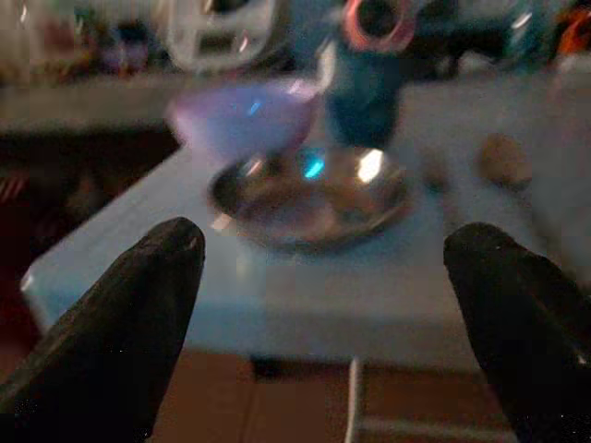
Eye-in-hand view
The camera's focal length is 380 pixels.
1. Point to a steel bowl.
(308, 197)
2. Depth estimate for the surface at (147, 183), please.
29.9cm
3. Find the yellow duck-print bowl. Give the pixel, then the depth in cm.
I'd need a view that shows the yellow duck-print bowl, and this one doesn't.
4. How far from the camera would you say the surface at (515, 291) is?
7.1cm
